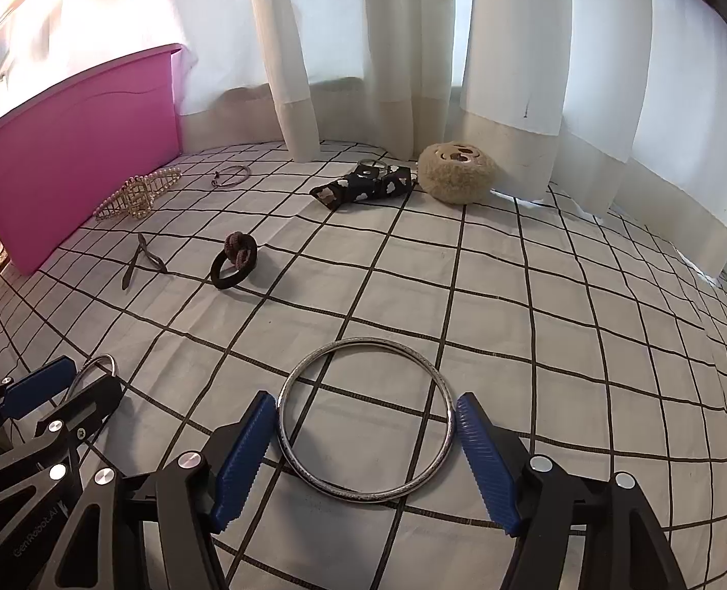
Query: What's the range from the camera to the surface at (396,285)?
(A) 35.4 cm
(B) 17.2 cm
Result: B
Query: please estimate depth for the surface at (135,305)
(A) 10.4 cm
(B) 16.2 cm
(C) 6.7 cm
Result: B
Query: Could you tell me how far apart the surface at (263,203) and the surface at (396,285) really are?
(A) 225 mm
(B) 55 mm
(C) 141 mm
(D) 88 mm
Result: C
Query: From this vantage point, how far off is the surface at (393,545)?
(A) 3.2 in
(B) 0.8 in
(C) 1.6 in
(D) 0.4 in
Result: A
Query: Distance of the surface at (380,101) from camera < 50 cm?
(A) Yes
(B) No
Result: A
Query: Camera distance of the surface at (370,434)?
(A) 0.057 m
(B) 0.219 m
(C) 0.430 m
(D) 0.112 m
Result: D
